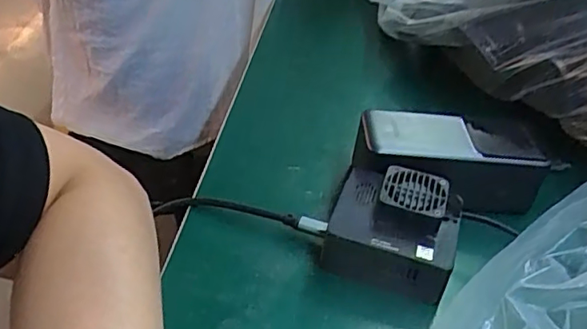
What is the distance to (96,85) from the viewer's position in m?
0.824

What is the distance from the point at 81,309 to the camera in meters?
0.241

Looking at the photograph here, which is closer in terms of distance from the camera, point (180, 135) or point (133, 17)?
point (133, 17)

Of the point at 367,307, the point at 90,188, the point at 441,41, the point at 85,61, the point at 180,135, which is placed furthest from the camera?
the point at 180,135

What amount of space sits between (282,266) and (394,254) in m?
0.070

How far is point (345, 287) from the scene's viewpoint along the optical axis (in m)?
0.347

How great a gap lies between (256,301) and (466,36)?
338 millimetres

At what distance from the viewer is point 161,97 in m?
0.919

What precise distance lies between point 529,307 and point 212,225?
19.9 centimetres

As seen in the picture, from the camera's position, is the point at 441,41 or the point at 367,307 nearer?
the point at 367,307

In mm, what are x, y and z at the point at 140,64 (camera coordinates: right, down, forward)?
(-237, -155, 876)

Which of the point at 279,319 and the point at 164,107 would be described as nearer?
the point at 279,319

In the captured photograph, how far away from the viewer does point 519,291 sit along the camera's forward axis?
1.027ft

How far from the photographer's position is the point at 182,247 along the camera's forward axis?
0.361m

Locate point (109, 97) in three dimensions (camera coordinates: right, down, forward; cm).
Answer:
(-27.3, -10.1, 84.4)

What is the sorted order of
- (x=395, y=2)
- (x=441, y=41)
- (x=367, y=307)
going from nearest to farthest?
(x=367, y=307) < (x=441, y=41) < (x=395, y=2)

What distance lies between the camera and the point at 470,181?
15.58 inches

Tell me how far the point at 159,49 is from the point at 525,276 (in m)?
0.686

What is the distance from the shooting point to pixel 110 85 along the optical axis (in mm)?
834

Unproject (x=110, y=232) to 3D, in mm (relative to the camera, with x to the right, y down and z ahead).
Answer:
(-92, 34, 284)

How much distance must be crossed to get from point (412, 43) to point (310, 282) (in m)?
0.341

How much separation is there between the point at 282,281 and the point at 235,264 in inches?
1.22

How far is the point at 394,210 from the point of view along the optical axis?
0.352m
